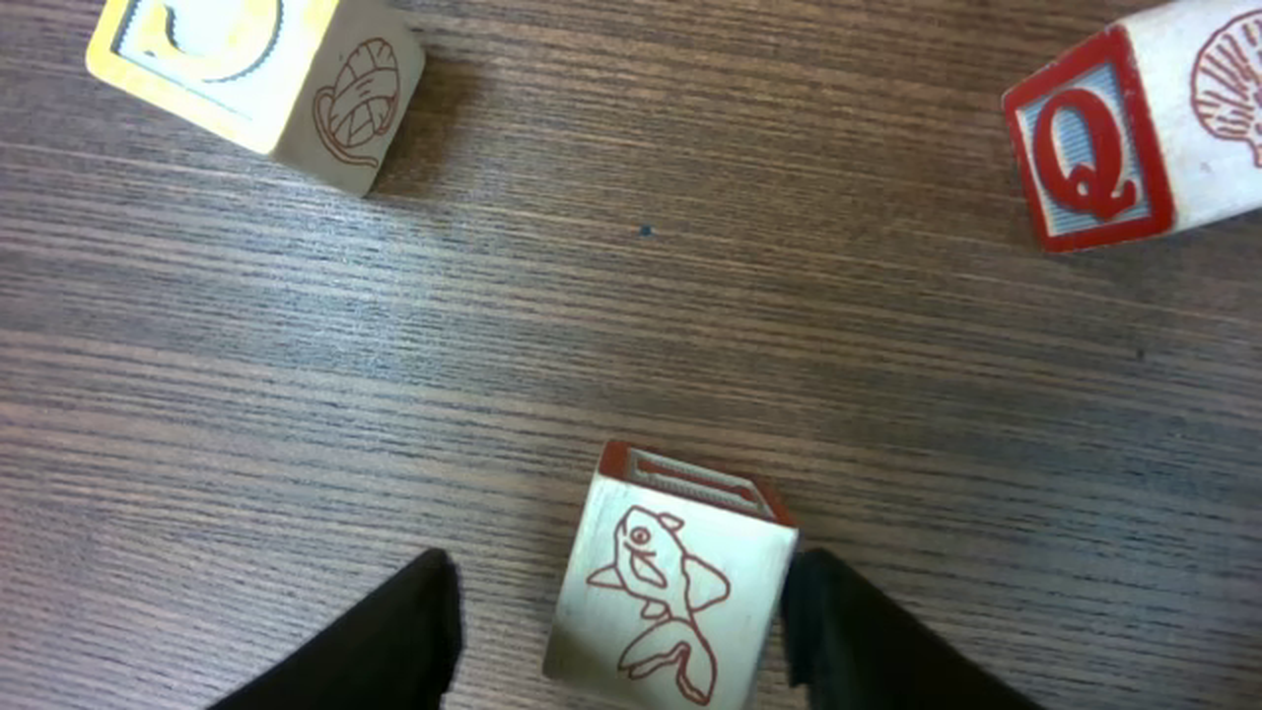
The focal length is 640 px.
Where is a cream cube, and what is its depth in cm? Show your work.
Location: (685, 543)
Endpoints: (570, 558), (773, 615)
Span in the image = √((773 - 570)² + (615 - 558)²) = 211 px
True span ≈ 3.0 cm
Depth = focal length × true span / span in the image = 640 × 3.0 / 211 = 9.1 cm
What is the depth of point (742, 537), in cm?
9.1
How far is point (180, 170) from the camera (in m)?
0.123
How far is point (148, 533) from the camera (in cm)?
12.6
